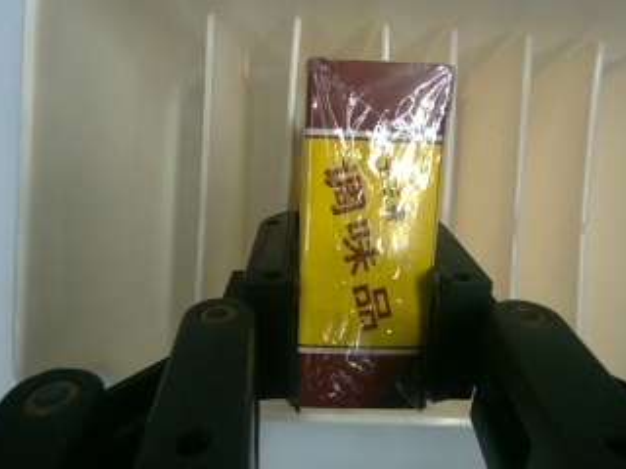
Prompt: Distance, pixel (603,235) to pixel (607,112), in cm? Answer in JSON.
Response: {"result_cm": 5}

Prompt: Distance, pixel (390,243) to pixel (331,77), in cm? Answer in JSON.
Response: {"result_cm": 3}

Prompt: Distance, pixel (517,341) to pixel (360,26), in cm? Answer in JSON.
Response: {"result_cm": 12}

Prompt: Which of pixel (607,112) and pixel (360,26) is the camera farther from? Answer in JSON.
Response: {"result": "pixel (607,112)"}

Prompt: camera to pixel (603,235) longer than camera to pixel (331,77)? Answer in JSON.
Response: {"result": true}

